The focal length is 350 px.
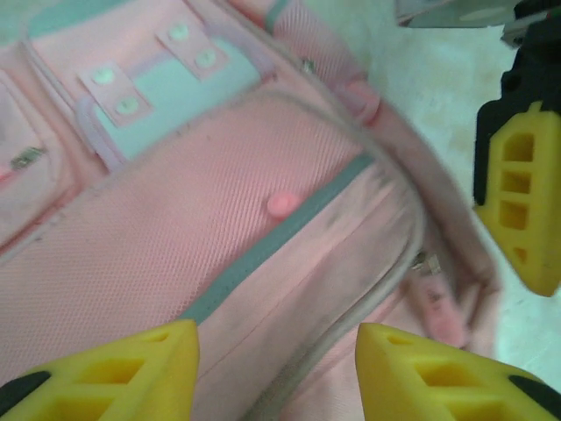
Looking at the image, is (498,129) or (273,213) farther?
(273,213)

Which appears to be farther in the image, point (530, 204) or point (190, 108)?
point (190, 108)

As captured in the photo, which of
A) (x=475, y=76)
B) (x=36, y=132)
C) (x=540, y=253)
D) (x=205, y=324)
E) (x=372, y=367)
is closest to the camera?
(x=372, y=367)

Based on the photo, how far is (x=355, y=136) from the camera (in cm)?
19.4

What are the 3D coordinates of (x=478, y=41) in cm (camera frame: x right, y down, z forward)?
(20.3, -17.1, 34.0)

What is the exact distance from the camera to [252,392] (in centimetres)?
14.7

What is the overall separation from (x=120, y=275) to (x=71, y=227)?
4.2 cm

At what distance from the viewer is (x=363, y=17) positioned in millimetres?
358

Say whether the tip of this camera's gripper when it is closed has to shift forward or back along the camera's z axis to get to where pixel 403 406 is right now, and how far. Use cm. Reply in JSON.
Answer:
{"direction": "back", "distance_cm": 3.1}

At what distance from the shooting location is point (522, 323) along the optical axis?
22.6 cm

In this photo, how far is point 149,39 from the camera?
0.244 m

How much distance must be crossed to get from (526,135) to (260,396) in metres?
0.143

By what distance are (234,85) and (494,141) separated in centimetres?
15.6

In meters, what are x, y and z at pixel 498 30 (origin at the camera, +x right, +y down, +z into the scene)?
(0.227, -0.186, 0.346)

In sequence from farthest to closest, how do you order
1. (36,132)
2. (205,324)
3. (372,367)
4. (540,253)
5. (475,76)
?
(475,76) → (36,132) → (205,324) → (540,253) → (372,367)

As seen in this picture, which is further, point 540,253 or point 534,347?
point 534,347

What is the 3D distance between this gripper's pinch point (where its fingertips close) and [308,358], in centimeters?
6.2

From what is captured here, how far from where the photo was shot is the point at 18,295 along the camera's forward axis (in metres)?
0.162

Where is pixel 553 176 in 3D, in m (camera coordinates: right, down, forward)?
(0.092, -0.012, 0.112)

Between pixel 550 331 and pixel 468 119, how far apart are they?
17.6cm

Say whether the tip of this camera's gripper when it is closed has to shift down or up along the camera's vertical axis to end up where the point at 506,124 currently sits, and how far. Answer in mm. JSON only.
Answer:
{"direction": "up", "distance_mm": 66}

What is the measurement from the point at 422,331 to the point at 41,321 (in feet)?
0.583

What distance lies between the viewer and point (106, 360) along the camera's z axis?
72mm

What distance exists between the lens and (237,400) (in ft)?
0.477

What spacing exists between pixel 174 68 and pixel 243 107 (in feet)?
0.204

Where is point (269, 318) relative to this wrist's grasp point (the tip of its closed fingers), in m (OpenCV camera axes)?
(-0.003, 0.013, 0.063)

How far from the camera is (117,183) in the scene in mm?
194
